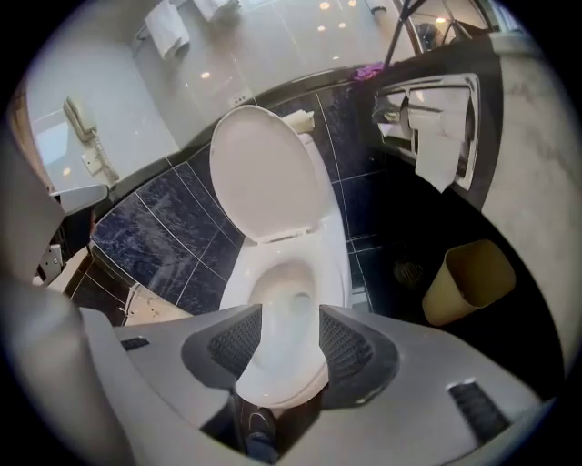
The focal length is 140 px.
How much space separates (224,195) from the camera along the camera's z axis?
0.451m

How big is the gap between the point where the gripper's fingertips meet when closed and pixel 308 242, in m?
0.327

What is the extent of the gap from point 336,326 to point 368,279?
0.698 meters

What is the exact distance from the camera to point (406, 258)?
0.625m

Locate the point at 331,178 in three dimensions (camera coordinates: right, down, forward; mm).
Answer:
(188, -279, 612)

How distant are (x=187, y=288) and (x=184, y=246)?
18.3cm

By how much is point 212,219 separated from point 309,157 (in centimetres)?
62.6

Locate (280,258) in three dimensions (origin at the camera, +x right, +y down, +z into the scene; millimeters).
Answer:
(-38, 68, 451)

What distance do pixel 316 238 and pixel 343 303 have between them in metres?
0.216

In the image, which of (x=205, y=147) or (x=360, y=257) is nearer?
(x=205, y=147)

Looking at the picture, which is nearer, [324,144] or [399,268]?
[324,144]

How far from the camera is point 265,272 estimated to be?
18.30 inches

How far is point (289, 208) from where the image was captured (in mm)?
449

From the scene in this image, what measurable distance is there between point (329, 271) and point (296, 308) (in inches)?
10.24

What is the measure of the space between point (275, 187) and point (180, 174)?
532mm

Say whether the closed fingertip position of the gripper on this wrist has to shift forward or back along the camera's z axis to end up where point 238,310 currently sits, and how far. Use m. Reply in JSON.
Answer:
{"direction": "back", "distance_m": 0.018}

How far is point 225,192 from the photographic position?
446 millimetres

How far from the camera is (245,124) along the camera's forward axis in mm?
330

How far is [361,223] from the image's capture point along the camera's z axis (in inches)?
30.61

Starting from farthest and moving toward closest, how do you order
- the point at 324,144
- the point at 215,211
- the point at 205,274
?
1. the point at 215,211
2. the point at 205,274
3. the point at 324,144

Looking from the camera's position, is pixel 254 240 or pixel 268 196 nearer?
pixel 268 196

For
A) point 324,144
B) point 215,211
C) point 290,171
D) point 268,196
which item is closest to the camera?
point 290,171

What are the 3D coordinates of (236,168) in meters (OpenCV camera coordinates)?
(-0.180, -0.224, 0.405)

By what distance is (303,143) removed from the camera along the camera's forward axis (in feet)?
1.093

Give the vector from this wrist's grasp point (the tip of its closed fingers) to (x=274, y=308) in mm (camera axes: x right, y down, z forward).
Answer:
(-60, 215, 374)

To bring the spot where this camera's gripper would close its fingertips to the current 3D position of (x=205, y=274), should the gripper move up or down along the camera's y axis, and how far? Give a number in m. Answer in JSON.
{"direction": "down", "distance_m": 0.126}

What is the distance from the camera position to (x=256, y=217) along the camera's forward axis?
1.590ft
